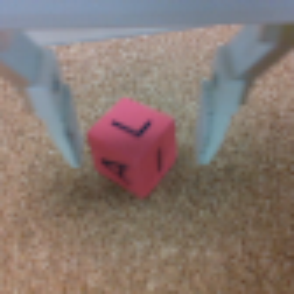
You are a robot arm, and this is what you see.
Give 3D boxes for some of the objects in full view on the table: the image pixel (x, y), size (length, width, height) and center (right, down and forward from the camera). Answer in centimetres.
1. red letter cube: [134, 141]; [3.4, 3.3, 3.9]; [-0.7, 0.1, 20.0] cm

